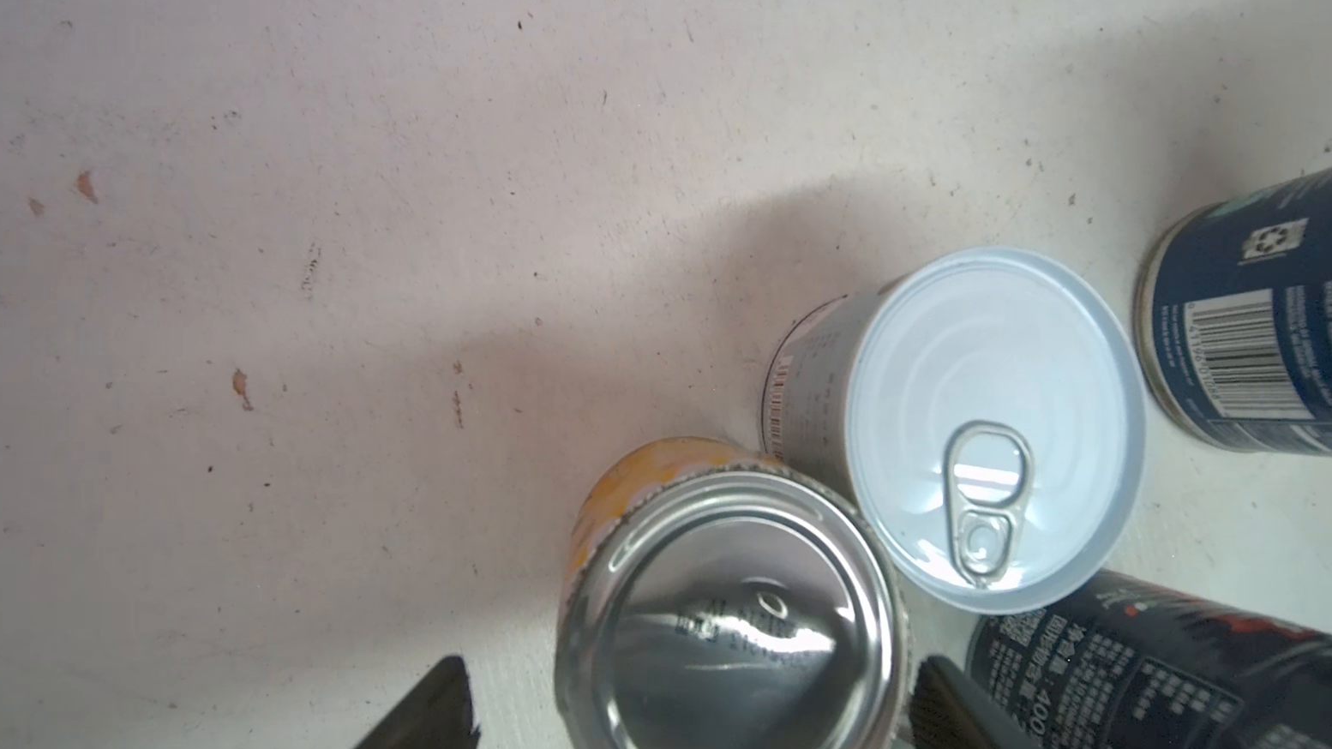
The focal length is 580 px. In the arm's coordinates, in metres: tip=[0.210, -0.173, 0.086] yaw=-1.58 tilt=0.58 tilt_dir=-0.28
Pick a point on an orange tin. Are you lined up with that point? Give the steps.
Orange tin: at (721, 663)
Where the gripper would land: (689, 698)
Gap right in the image ≈ 0.005 m
Gap up in the image ≈ 0.007 m
Image right, in the arm's axes = (cos(yaw), sin(yaw)) = (cos(-1.58), sin(-1.58)) = (-0.009, -1.000)
Image up, in the arm's axes = (-sin(yaw), cos(yaw)) = (1.000, -0.009)
Move = gap right × image right + gap up × image up = 0.005 × (-0.009, -1.000) + 0.007 × (1.000, -0.009) = (0.007, -0.005) m
Target = tip + move = (0.210, -0.173) + (0.007, -0.005) = (0.217, -0.178) m
Distance to move = √(0.007² + (-0.005)²) = 0.009 m
Lined up (within 0.02 m)? 0.009 < 0.02, so yes
